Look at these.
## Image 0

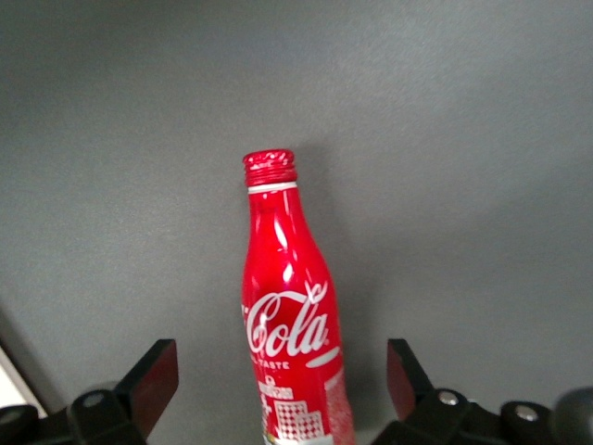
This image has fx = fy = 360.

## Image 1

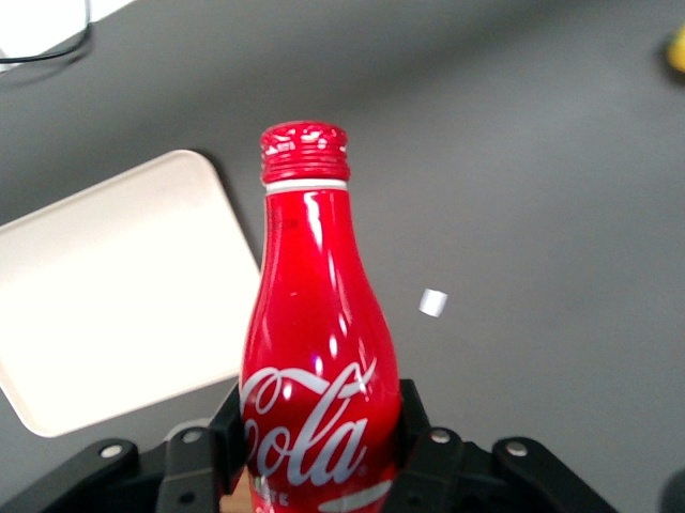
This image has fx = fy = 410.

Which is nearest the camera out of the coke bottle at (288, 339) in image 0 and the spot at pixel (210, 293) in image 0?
The coke bottle at (288, 339) in image 0
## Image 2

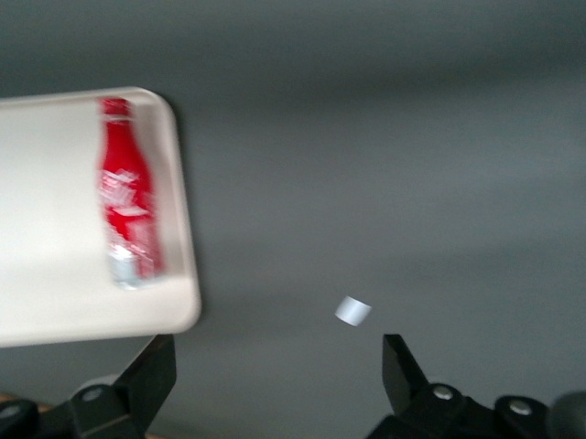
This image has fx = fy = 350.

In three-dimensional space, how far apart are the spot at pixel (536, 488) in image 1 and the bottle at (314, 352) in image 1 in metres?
0.060 metres
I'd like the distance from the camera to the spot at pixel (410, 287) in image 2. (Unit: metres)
0.402 metres
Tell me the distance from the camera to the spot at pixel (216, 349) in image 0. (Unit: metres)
0.230 metres
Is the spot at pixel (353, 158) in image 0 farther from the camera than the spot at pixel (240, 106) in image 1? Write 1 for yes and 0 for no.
0
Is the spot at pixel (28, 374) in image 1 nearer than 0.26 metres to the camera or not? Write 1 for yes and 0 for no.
0
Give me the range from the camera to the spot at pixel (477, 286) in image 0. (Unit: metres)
0.215 metres
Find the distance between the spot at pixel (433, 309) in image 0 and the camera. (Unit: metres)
0.218 metres
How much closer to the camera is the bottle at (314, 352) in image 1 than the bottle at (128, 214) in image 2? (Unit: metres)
0.242 metres
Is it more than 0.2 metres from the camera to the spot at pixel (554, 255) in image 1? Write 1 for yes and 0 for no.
1
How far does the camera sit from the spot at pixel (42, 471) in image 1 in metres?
0.553 metres
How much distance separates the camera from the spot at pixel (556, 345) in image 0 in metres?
0.215 metres
